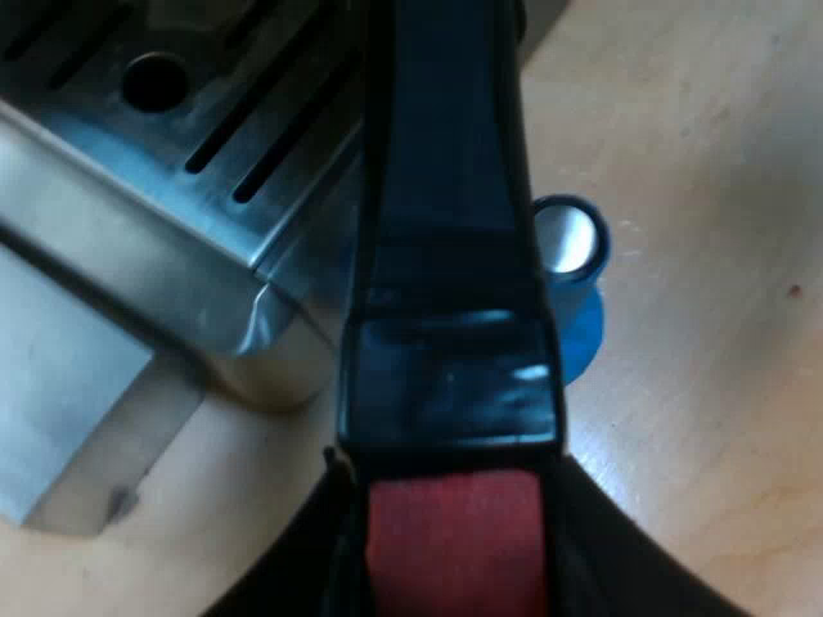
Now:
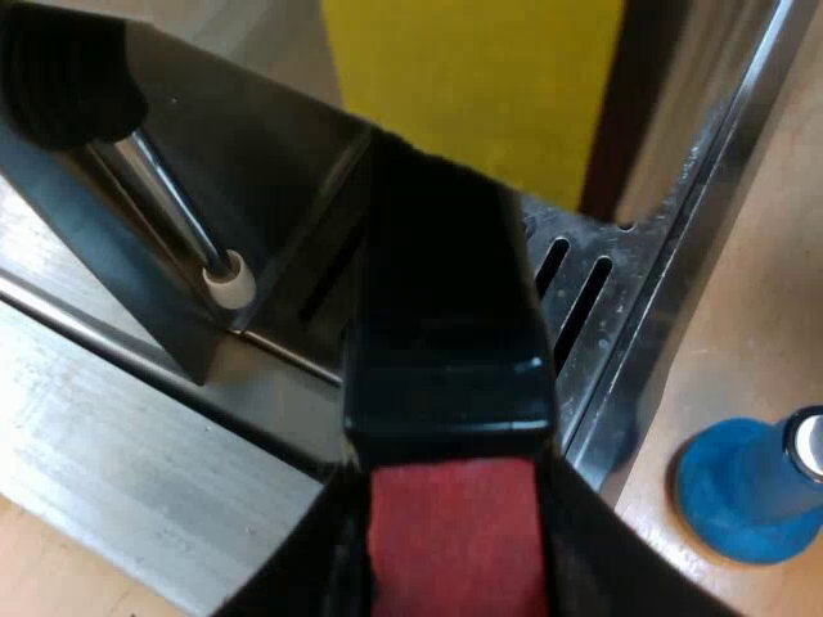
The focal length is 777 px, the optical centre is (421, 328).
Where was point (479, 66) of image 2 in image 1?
out of view
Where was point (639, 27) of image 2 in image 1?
moved
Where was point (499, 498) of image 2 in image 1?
moved
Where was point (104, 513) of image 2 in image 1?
out of view
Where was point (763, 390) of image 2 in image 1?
hidden
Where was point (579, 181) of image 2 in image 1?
moved
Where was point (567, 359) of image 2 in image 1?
[303, 135]
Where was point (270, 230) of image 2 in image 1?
out of view
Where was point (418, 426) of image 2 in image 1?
moved
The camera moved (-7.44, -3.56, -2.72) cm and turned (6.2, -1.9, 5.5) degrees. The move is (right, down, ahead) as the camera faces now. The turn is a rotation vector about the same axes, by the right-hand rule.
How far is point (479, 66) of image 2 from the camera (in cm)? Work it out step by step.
Same point in image 1: out of view, so can't triangulate
Depth ≈ 5.9 cm
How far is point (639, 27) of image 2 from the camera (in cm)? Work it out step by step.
Same point in image 1: it moved, so can't triangulate
Depth ≈ 5.1 cm
